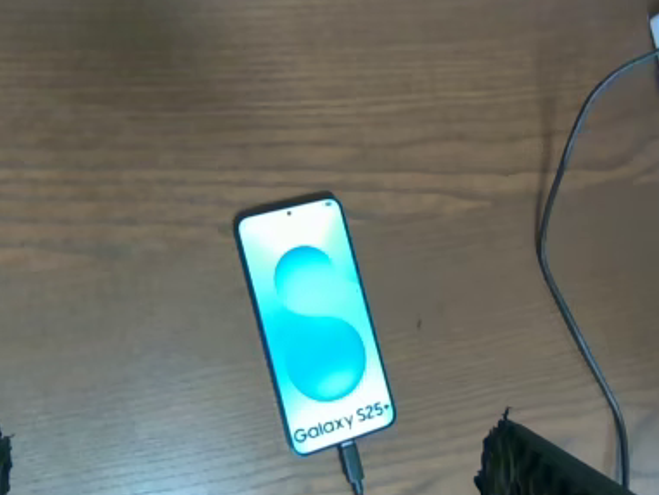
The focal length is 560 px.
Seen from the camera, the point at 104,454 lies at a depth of 0.32 m.
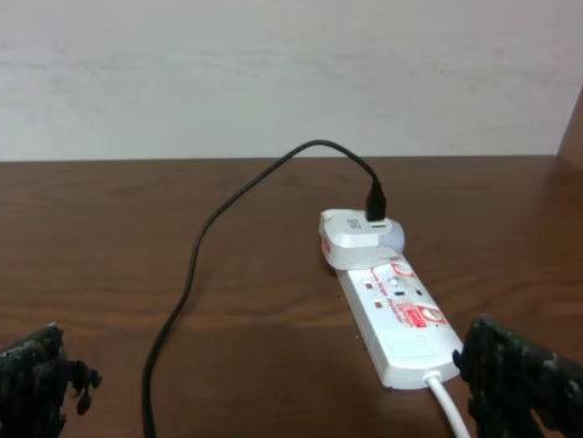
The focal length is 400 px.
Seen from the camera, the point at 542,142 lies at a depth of 0.70 m.
